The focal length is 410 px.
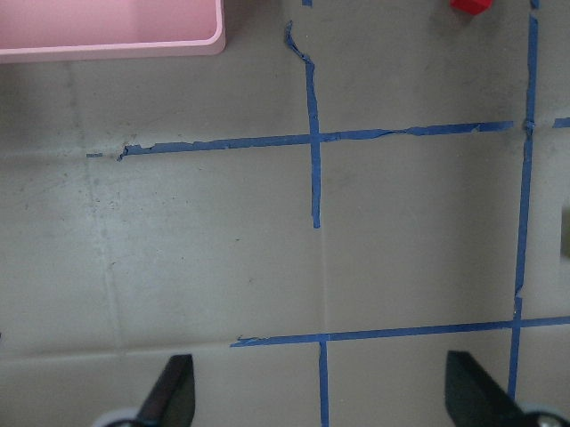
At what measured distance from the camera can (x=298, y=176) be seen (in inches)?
18.22

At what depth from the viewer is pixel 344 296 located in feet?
1.620

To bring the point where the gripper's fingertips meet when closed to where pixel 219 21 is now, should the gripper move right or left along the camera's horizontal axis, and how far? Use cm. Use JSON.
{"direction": "left", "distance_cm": 6.6}

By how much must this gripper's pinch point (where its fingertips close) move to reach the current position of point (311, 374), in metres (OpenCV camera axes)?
(0.019, 0.142, 0.354)

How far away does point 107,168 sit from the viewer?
0.456m

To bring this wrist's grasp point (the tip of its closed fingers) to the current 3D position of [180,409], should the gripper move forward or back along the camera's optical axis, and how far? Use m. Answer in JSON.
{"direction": "back", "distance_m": 0.032}

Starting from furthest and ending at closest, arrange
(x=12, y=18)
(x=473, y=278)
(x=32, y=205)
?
1. (x=473, y=278)
2. (x=32, y=205)
3. (x=12, y=18)

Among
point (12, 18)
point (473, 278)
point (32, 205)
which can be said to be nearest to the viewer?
point (12, 18)

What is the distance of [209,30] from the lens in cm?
42.7

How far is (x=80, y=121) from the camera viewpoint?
44.5cm

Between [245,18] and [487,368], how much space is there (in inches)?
19.79

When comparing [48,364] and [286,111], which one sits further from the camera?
[48,364]

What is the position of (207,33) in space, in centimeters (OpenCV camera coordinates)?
(-8.1, -18.6, 42.8)

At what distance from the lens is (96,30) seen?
424mm

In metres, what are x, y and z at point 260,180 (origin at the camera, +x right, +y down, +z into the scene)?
(-0.029, -0.037, 0.463)

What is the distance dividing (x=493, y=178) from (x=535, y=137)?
0.206ft

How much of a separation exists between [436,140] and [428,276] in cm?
15.8

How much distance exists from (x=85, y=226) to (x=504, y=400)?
0.460m

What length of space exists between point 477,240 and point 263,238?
250 mm

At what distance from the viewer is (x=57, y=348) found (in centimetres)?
49.9

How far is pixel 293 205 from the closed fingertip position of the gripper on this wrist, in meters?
0.317

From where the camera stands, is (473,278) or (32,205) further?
(473,278)

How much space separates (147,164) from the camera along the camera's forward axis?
1.497 ft

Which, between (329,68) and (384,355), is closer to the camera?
(329,68)

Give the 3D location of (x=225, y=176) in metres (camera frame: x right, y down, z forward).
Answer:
(-0.068, -0.041, 0.461)

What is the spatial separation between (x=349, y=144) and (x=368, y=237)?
0.110 meters

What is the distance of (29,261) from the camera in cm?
47.6
